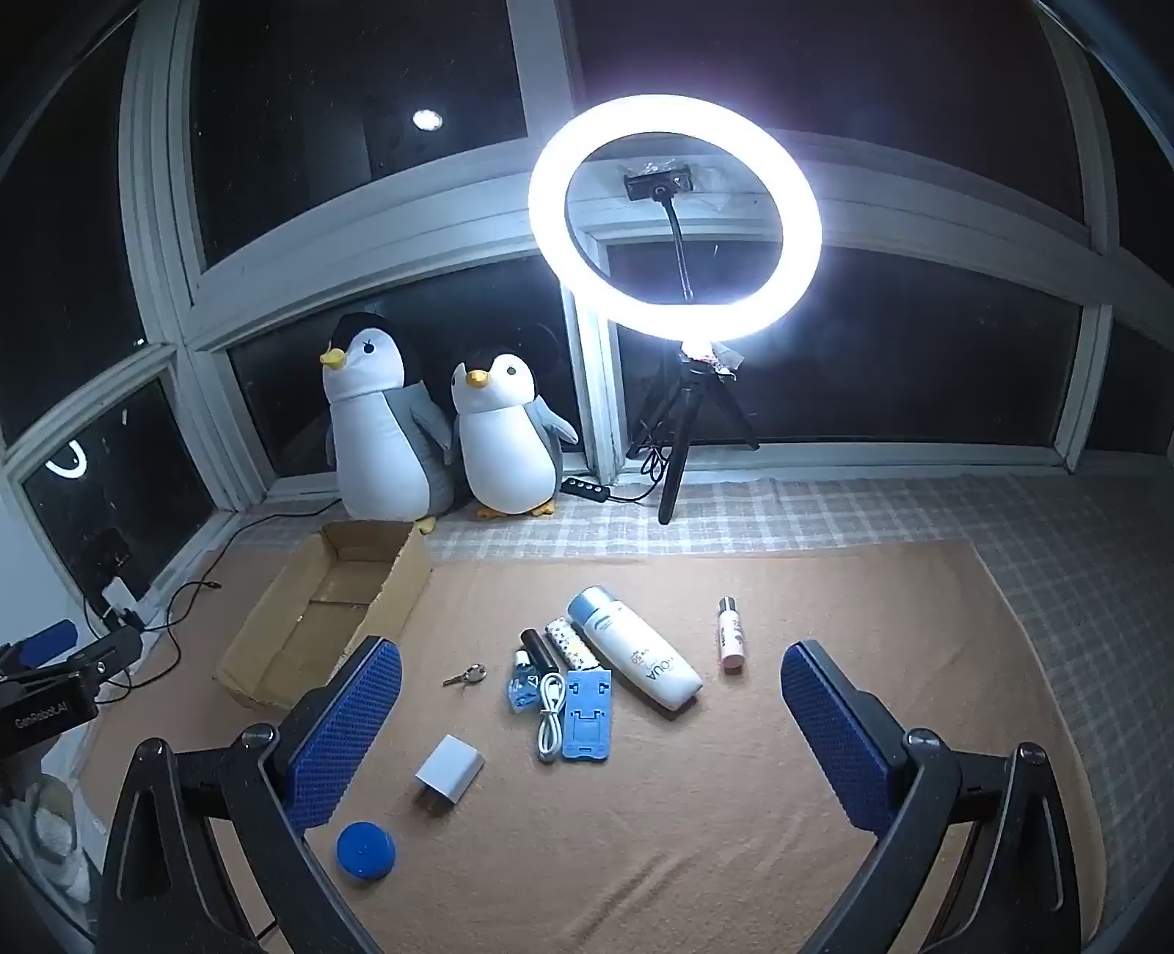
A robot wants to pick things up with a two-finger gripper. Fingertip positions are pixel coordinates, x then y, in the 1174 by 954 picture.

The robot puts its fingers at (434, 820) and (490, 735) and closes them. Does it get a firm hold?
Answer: Yes

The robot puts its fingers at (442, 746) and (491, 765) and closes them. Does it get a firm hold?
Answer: Yes

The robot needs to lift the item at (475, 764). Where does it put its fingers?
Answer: [[430, 737], [486, 810]]

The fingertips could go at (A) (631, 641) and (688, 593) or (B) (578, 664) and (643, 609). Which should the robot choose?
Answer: B

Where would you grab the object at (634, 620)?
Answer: [[587, 667], [650, 616]]

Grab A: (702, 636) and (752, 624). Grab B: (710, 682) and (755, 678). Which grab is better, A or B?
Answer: A

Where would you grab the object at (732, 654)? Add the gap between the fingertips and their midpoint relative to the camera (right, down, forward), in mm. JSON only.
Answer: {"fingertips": [[707, 635], [749, 633]], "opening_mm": 40, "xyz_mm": [127, 115, 393]}

